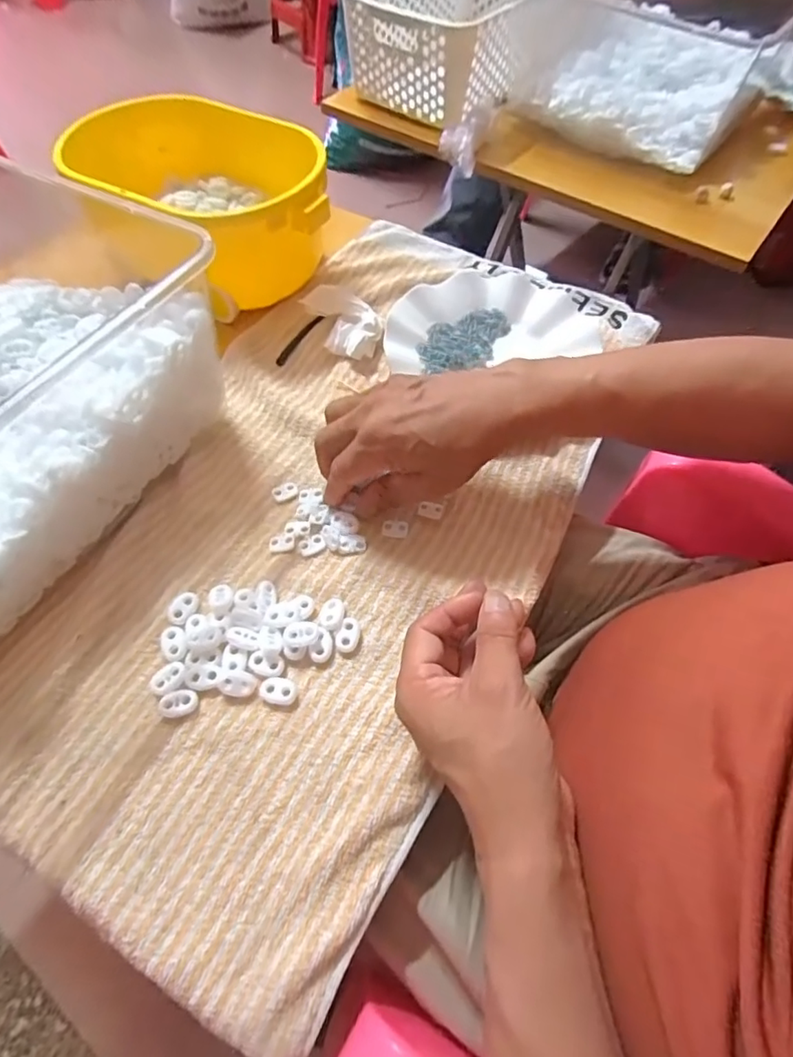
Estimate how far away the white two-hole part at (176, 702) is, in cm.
32.3
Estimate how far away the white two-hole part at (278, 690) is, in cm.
32.9
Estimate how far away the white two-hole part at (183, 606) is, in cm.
35.3
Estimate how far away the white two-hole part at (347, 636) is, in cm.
34.8
